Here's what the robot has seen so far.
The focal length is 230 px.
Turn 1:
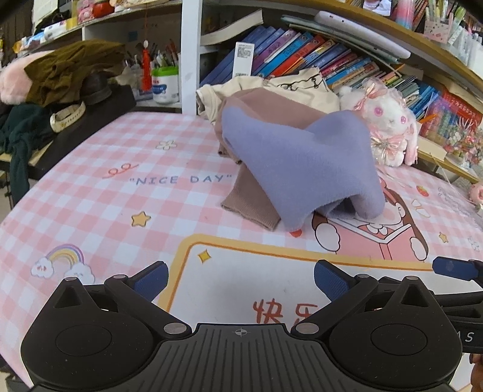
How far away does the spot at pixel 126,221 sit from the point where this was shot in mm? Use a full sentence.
From where the picture was taken, the spot at pixel 126,221 is about 254 mm away.
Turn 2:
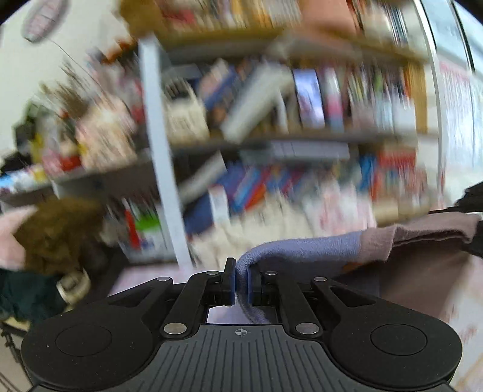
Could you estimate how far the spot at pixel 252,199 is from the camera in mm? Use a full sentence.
From the viewpoint of this photo, the spot at pixel 252,199 is 644 mm away.
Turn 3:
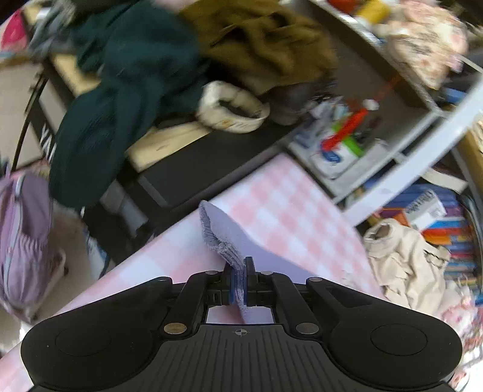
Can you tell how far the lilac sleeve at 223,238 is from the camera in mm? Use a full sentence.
The estimated depth of the lilac sleeve at 223,238 from the camera is 168 mm.
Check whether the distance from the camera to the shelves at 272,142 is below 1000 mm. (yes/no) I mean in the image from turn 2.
yes
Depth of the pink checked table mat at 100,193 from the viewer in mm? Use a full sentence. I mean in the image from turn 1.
The pink checked table mat at 100,193 has a depth from the camera of 284 mm.
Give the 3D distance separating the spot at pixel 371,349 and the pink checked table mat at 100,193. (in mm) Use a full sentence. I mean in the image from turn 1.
In the real scene, the spot at pixel 371,349 and the pink checked table mat at 100,193 are separated by 348 mm, point to point.
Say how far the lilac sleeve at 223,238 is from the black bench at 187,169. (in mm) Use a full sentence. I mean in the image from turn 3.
The segment joining the lilac sleeve at 223,238 and the black bench at 187,169 has a length of 87 mm.
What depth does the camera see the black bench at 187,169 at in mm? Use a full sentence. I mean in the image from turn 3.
The black bench at 187,169 appears at a camera distance of 215 mm.
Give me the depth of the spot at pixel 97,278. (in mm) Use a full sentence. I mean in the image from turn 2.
The spot at pixel 97,278 sits 459 mm from the camera.
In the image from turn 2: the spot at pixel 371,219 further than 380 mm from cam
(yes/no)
yes
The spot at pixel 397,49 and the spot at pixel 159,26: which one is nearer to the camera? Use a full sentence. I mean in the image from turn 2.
From the camera's viewpoint, the closer of the spot at pixel 397,49 and the spot at pixel 159,26 is the spot at pixel 159,26.
